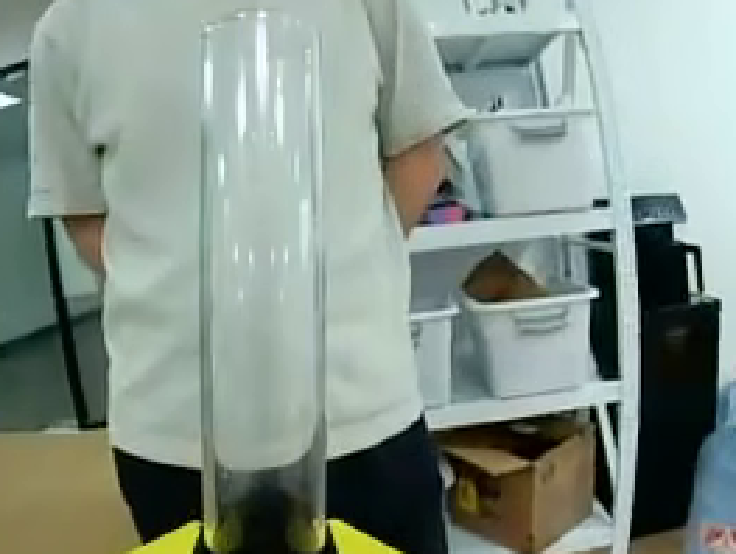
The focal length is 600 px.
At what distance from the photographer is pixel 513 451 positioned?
1403 millimetres

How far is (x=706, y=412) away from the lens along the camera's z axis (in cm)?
150.5

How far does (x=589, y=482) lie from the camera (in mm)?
1462

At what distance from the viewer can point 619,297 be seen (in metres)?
1.329

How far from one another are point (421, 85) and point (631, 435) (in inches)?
44.07

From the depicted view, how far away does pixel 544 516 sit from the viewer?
4.432 ft

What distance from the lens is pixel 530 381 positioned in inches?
52.43

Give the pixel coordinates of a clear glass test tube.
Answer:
(261, 306)

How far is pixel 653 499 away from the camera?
1.522 m

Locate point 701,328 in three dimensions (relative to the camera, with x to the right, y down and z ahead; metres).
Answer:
(0.950, 0.129, 1.483)

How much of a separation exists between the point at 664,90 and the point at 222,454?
200.4 cm

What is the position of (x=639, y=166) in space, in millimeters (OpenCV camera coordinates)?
(875, -358, 1734)

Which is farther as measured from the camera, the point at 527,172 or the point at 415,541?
the point at 527,172

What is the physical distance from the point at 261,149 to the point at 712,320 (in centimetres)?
171.4

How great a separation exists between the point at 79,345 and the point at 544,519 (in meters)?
2.836

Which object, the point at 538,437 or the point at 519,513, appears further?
the point at 538,437

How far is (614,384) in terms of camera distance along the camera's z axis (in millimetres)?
1340

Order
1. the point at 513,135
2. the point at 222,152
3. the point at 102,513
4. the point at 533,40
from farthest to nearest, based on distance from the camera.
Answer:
the point at 102,513
the point at 533,40
the point at 513,135
the point at 222,152
